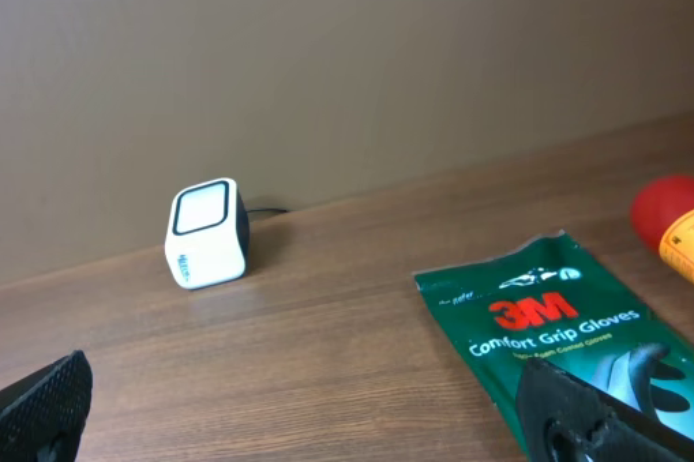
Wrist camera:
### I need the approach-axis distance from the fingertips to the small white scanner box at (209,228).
Approximately 38.9 centimetres.

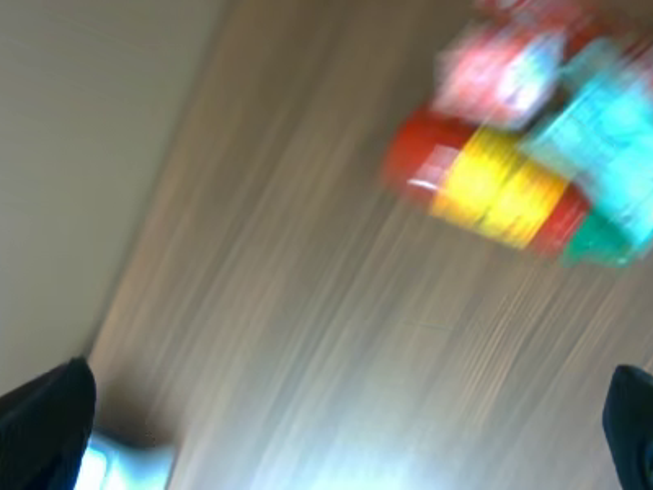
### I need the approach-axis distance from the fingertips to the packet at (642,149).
Approximately 26.6 centimetres.

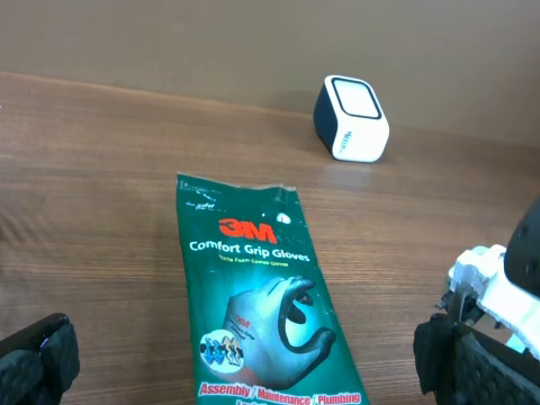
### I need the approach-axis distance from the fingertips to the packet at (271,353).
Approximately 10.8 centimetres.

